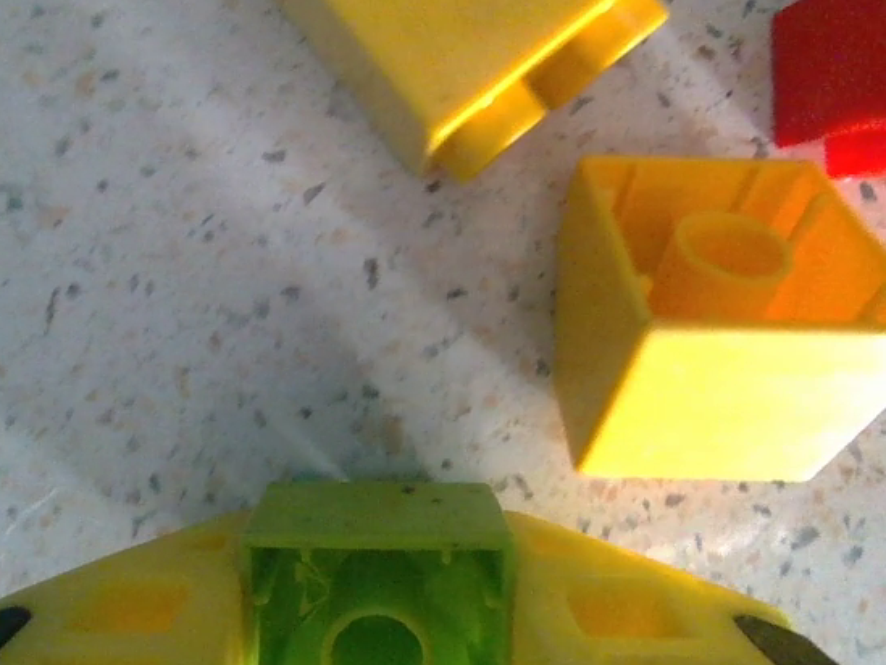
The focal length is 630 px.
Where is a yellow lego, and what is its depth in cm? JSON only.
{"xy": [709, 334], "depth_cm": 6.3}
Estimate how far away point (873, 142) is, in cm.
7.7
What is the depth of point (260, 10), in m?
0.090
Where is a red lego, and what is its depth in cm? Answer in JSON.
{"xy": [838, 60], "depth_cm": 7.7}
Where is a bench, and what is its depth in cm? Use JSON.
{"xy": [97, 252], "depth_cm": 9.3}
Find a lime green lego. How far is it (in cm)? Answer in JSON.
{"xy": [378, 577], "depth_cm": 7.7}
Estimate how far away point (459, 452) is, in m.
0.094
